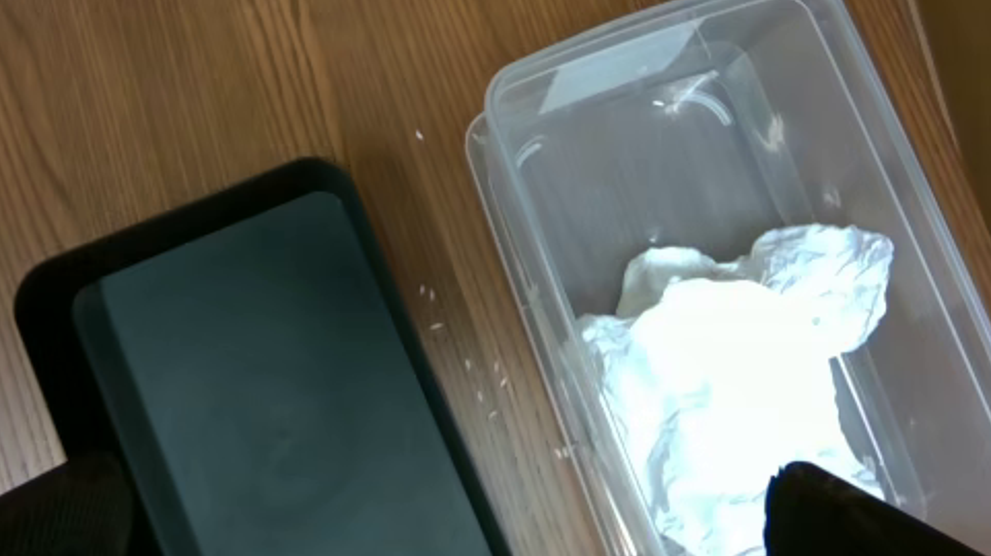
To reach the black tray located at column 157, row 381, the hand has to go left.
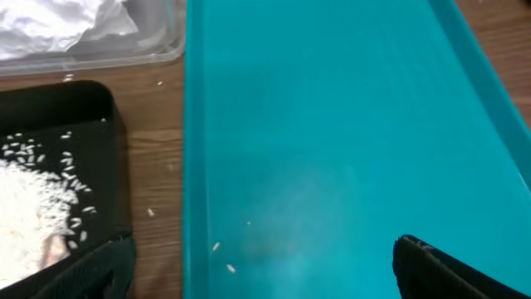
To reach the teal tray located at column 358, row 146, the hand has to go right.
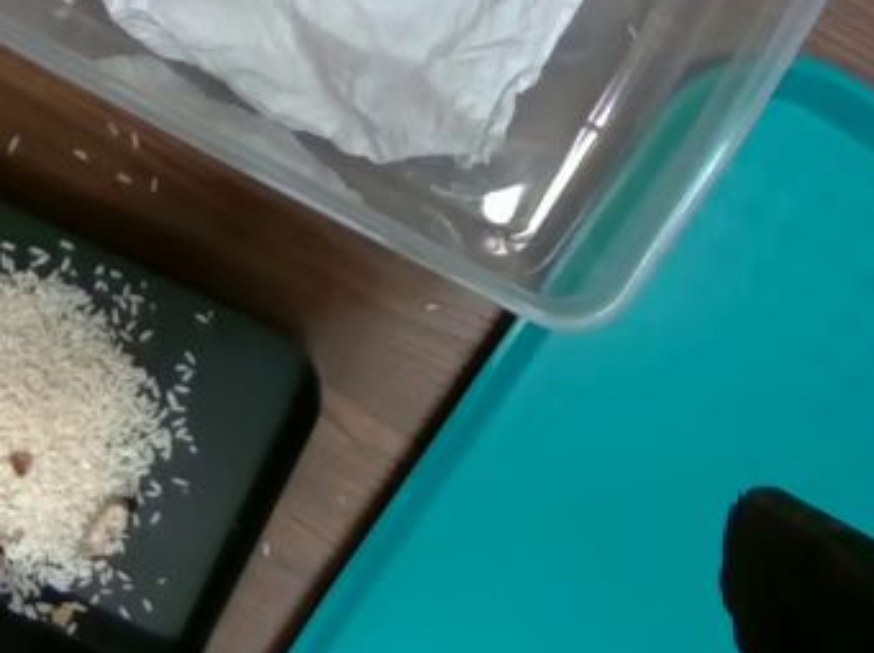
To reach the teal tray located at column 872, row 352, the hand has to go right.
